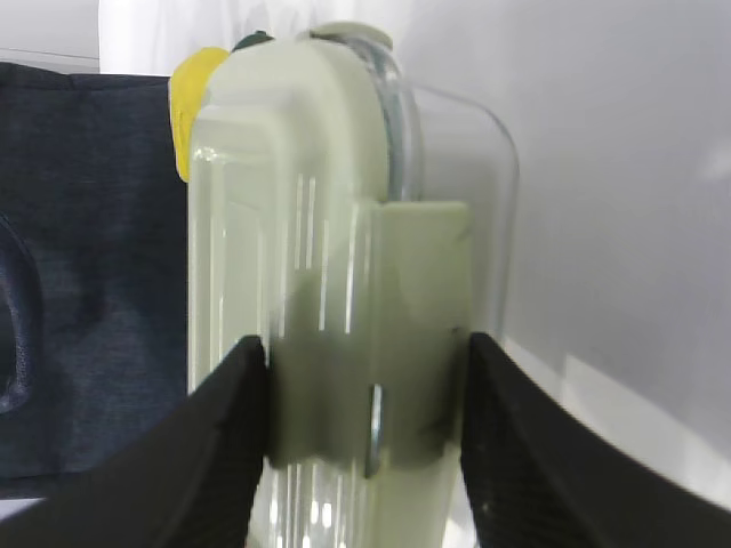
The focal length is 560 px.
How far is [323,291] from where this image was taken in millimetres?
102

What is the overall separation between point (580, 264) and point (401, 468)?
0.197ft

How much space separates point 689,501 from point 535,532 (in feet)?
0.059

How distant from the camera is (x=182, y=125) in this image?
0.263 metres

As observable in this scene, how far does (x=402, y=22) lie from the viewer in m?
0.180

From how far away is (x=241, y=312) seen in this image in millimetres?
137

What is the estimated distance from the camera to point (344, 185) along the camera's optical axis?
0.096 meters

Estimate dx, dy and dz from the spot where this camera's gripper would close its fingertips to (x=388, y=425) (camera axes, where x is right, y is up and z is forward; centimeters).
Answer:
(0.5, -0.5, -2.0)

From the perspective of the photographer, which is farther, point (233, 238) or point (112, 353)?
point (112, 353)

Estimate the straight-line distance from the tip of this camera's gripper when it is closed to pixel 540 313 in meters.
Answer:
0.047

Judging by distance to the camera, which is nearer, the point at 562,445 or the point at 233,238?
the point at 562,445

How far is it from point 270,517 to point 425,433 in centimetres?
4.1

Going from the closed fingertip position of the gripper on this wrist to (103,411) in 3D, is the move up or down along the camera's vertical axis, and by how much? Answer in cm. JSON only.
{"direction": "down", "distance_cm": 5.9}

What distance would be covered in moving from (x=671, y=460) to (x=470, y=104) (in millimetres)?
97

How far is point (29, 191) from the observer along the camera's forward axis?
28.3 cm

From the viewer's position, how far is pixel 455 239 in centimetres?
10.1

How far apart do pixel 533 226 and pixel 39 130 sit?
27.3 cm

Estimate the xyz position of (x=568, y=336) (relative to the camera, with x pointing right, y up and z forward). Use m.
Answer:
(0.046, -0.019, 0.130)

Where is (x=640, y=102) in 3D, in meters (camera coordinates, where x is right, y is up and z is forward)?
(0.054, 0.030, 0.112)

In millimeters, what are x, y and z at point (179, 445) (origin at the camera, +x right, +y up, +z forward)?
(-26, -26, 77)

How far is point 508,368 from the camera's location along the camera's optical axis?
0.100 metres

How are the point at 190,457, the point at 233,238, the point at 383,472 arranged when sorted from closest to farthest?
the point at 190,457 < the point at 383,472 < the point at 233,238

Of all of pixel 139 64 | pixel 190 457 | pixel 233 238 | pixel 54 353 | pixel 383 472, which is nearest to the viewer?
pixel 190 457

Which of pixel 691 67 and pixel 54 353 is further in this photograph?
pixel 54 353

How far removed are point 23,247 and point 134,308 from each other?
0.064 meters

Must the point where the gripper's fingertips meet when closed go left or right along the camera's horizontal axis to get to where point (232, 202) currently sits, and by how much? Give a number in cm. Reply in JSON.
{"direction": "left", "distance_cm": 3.2}

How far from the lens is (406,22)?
0.178m
